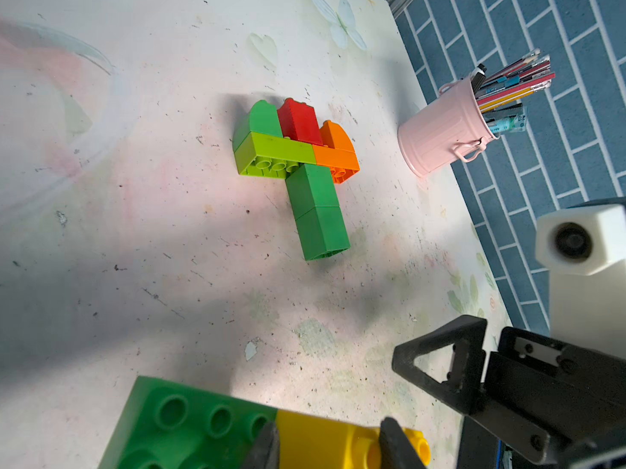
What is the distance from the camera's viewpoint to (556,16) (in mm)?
494

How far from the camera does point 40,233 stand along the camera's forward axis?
0.17m

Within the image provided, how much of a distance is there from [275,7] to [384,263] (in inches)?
12.21

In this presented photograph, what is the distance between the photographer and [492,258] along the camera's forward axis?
634 mm

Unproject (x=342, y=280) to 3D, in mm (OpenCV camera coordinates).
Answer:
(31, 46, 296)

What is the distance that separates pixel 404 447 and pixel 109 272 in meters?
0.18

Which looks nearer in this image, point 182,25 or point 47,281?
point 47,281

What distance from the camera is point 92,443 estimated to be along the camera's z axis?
0.15 meters

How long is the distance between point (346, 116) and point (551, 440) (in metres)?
0.36

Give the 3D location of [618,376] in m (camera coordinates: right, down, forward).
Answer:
(0.145, 0.063, 0.123)

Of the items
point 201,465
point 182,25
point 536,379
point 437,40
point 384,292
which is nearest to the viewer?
point 201,465

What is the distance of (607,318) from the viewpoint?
130 millimetres

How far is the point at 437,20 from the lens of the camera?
2.026 feet

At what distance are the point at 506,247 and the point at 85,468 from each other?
0.72 metres

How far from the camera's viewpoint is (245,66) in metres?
0.30

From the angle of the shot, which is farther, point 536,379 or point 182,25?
point 182,25

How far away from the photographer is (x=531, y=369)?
0.524 ft

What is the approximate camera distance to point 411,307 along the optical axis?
361 mm

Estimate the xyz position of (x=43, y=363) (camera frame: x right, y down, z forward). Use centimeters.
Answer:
(-13.6, 6.1, 14.9)

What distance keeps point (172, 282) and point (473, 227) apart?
1.877 ft

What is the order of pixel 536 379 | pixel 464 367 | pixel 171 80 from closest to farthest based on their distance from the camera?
pixel 536 379 → pixel 464 367 → pixel 171 80

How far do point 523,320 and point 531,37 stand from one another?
52.7 centimetres
